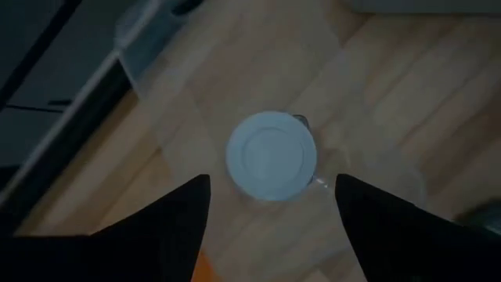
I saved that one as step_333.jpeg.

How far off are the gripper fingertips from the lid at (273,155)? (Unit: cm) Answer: 1.9
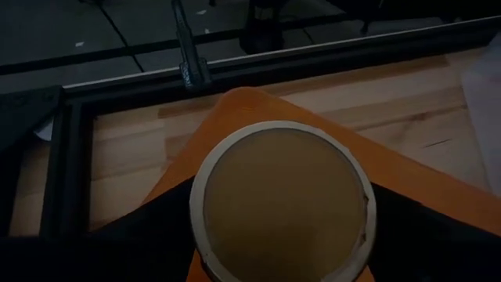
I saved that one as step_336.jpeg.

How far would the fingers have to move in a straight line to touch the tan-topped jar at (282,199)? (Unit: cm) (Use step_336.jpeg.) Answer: 2.9
